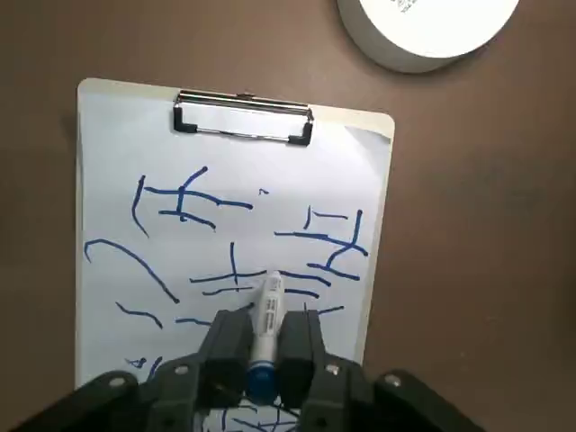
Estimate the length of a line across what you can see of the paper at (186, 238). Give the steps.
True size ≈ 21.7 cm
Endpoints: (82, 237), (378, 240)
Size in the image = √((378 − 82)² + (240 − 237)²) = 296 px
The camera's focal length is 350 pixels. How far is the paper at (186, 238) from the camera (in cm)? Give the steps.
Distance from the camera = focal length × true size ÷ size in the image = 350 × 21.7 ÷ 296 = 25.7 cm
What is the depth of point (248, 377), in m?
0.116
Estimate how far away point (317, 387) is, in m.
0.093
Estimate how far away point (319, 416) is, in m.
0.082
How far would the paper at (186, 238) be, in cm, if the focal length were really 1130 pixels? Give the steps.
Distance from the camera = focal length × true size ÷ size in the image = 1130 × 21.7 ÷ 296 = 82.8 cm
